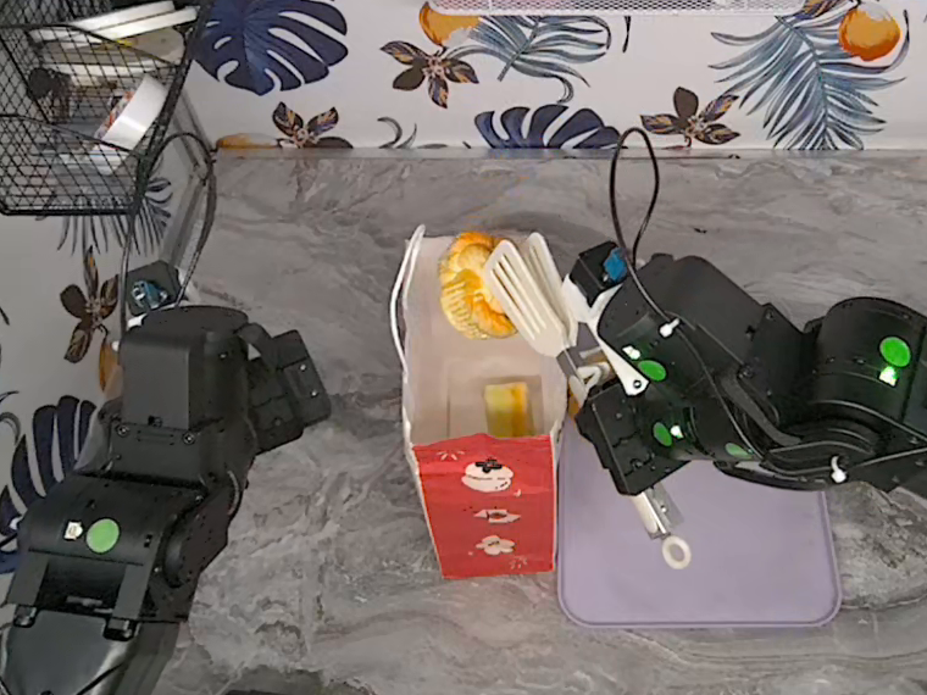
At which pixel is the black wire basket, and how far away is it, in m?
(62, 73), 0.828 m
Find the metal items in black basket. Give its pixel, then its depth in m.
(104, 74), 0.835 m
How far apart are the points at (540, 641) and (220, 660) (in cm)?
29.3
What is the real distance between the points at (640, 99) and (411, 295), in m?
0.551
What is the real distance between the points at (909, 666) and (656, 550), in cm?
37.6
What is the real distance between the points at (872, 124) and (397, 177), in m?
0.645
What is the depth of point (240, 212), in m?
1.178
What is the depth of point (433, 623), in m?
0.858
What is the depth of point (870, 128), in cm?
123.6
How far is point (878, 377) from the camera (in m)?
0.419
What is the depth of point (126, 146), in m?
0.755
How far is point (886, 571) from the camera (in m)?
0.883
